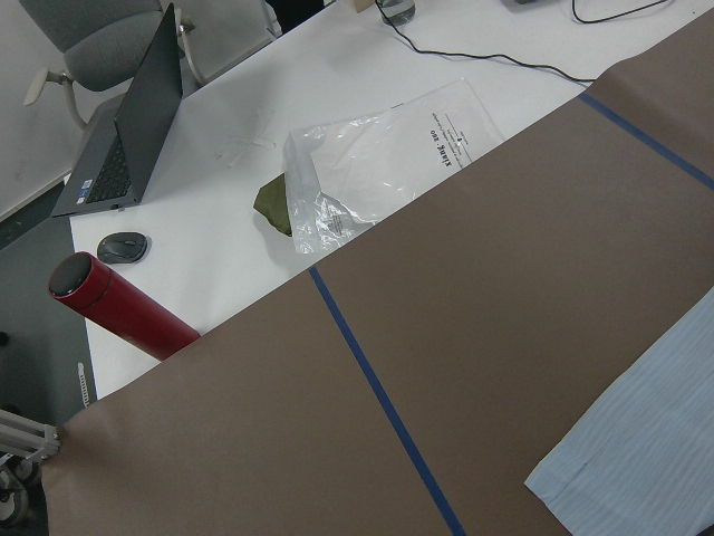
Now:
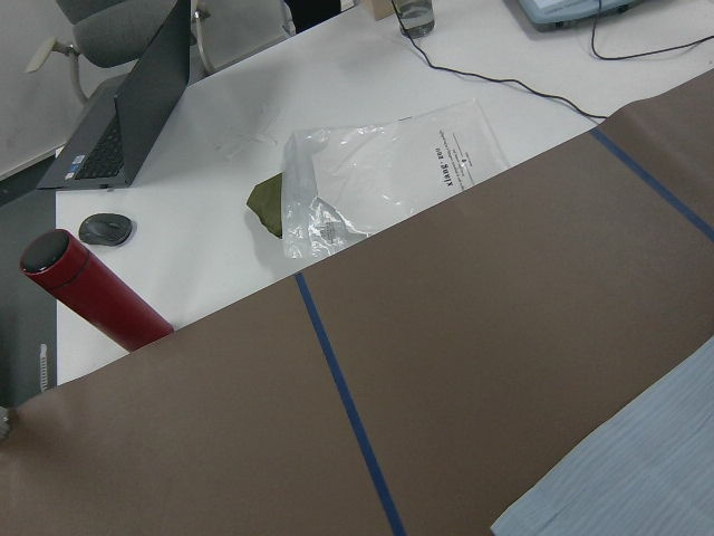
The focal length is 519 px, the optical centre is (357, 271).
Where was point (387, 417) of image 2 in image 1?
[413, 392]
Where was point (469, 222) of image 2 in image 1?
[470, 199]
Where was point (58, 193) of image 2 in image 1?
[72, 219]
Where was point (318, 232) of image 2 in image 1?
[326, 226]
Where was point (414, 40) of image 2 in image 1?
[397, 28]
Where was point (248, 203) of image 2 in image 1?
[255, 206]
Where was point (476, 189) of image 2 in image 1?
[475, 165]
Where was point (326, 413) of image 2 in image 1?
[355, 396]
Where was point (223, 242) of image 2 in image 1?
[236, 247]
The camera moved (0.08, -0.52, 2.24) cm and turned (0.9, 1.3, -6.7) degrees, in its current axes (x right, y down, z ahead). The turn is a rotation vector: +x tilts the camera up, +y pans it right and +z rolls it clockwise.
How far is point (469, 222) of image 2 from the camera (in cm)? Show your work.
In image 1: (470, 199)
Lens distortion: small
With the camera's turn undone = (470, 199) rotated by (-0.9, -1.3, 6.7) degrees = (465, 220)
Shift in x = 465 − 469 = -4 px, too small to triangulate
Estimated depth ≈ 60.2 cm
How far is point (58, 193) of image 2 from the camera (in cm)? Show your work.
In image 1: (72, 219)
Lens distortion: small
With the camera's turn undone = (72, 219) rotated by (-0.9, -1.3, 6.7) degrees = (65, 193)
Shift in x = 65 − 58 = 7 px, too small to triangulate
Estimated depth ≈ 101.9 cm
